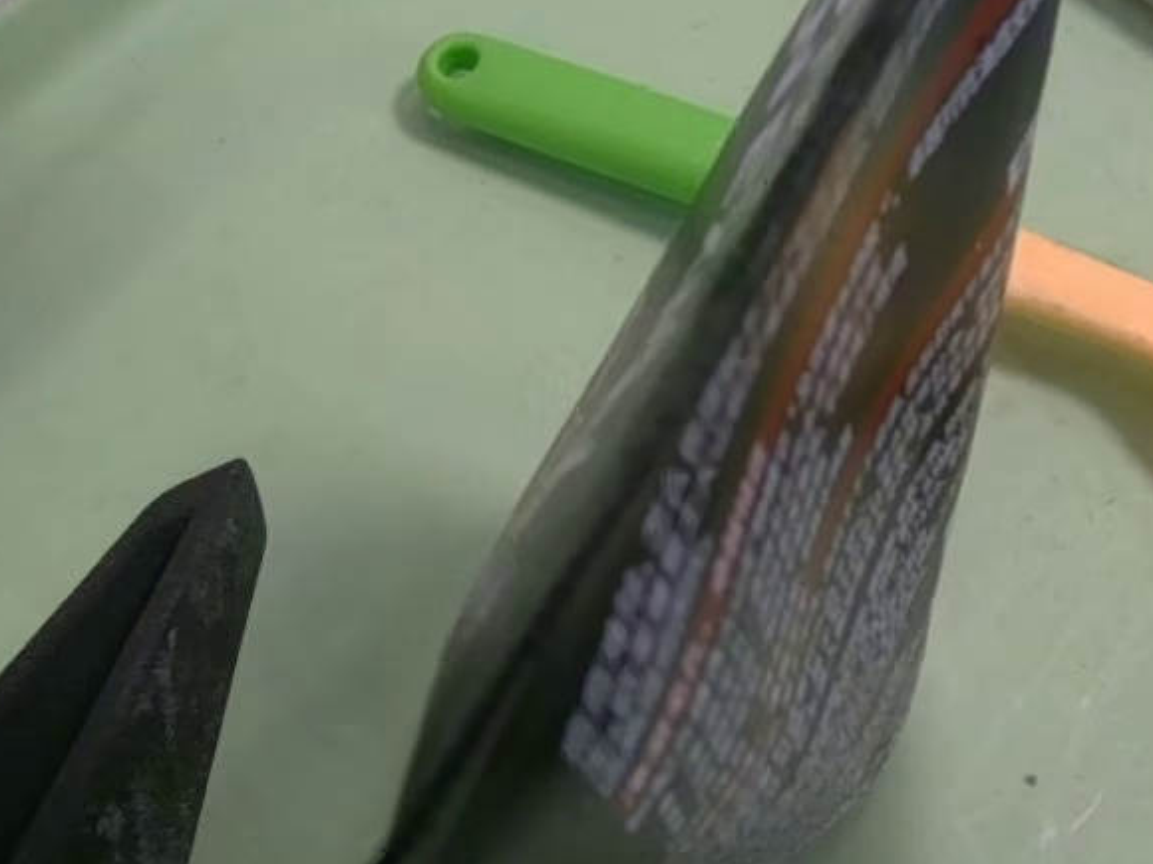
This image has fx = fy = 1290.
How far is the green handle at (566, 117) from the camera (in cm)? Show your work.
Real size ≈ 1.4 cm
Opposite edges: (552, 158), (584, 68)
Apparent size = √((584 − 552)² + (158 − 68)²) = 96 px
Distance = focal length × real size ÷ apparent size = 1290 × 1.4 ÷ 96 = 18.8 cm
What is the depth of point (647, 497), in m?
0.061
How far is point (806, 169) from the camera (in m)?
0.063
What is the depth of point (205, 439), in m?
0.178
